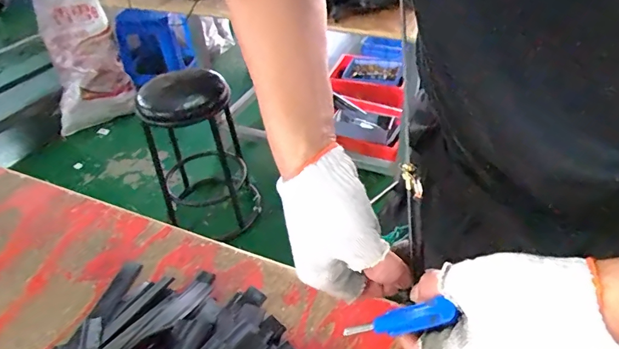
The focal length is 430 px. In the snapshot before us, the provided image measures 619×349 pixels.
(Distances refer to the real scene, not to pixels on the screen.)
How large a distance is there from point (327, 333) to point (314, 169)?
0.788 feet

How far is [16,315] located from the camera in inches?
20.33

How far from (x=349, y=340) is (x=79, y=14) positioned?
2376 millimetres

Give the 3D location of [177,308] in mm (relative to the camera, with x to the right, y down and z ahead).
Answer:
(-148, 150, 474)

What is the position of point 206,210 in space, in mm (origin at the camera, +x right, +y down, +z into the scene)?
(-395, 140, 1629)

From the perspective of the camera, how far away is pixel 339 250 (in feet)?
1.057

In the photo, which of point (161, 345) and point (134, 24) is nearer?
point (161, 345)

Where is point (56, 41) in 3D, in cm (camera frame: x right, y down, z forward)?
(-129.8, -67.9, 218.0)

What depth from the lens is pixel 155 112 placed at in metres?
1.310

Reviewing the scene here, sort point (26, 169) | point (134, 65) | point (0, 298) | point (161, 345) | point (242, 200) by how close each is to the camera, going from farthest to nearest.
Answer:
point (134, 65) > point (26, 169) > point (242, 200) > point (0, 298) > point (161, 345)

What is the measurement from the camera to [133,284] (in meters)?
0.533

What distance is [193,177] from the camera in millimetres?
1758

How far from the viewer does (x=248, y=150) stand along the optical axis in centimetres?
196.2

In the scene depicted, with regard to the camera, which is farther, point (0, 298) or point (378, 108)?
point (378, 108)

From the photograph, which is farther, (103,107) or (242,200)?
(103,107)

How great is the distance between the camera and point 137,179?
1893mm

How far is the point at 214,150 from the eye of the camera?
71.53 inches

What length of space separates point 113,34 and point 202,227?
117.2cm

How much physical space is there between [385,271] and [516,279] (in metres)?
0.092

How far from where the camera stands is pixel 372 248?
0.317m

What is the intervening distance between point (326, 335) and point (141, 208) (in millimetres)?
1575

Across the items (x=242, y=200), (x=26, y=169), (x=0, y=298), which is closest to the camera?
(x=0, y=298)

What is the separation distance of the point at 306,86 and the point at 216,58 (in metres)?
2.520
